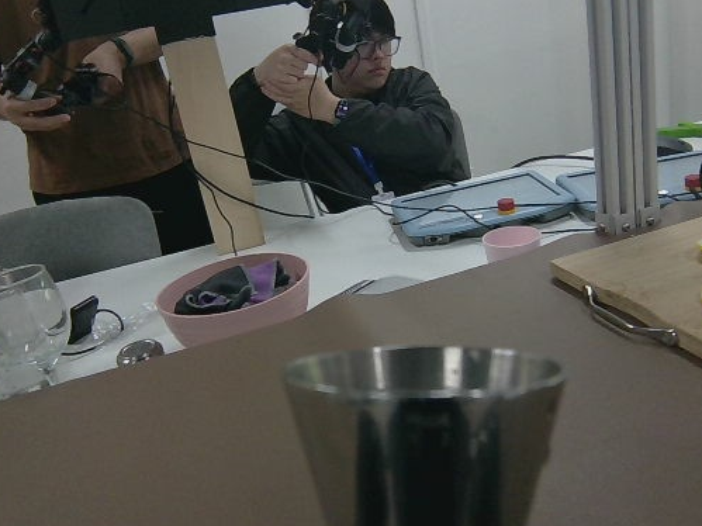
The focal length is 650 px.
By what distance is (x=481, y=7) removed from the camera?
271.0 centimetres

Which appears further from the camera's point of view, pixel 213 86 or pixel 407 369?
pixel 213 86

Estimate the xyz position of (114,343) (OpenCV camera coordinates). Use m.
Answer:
(-0.340, 0.116, 0.952)

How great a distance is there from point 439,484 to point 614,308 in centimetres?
47.6

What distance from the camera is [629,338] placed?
0.539 m

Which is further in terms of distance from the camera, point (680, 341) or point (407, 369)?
point (680, 341)

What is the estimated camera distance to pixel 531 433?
0.179m

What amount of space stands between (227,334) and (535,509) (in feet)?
1.488

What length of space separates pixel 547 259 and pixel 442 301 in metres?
0.141

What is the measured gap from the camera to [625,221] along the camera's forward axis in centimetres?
73.0

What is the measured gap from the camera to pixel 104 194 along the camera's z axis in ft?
5.093

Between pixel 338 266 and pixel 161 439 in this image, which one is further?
pixel 338 266

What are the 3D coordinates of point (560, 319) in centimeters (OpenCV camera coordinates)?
(18.9, 5.1, 58.7)

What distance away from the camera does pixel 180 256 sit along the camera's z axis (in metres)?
1.310

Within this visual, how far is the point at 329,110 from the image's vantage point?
1.290 meters

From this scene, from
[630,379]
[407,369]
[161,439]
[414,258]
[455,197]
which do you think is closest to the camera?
[407,369]

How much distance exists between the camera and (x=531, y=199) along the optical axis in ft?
3.799

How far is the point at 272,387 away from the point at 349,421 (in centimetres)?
40.8

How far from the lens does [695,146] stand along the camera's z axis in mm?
1382

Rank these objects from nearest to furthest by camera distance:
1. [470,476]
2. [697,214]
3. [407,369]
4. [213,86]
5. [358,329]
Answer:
[470,476]
[407,369]
[358,329]
[697,214]
[213,86]

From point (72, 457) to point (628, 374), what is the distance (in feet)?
1.423

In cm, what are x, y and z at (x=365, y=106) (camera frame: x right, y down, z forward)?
(2.8, -31.7, 131.5)

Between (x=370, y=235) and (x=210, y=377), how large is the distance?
665mm
